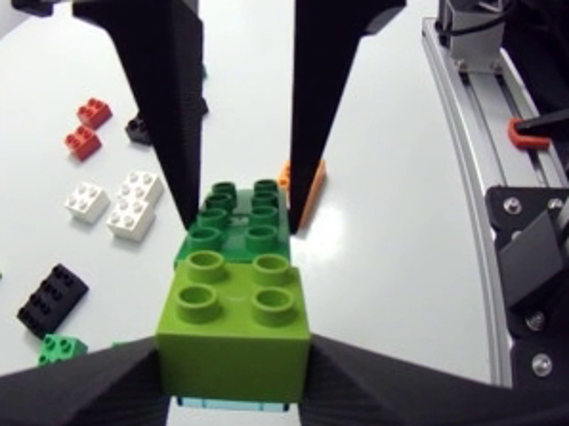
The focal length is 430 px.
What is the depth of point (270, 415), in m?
0.271
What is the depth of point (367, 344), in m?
0.283
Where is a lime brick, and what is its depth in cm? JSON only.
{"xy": [235, 323], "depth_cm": 8.9}
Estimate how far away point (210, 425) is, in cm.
27.4
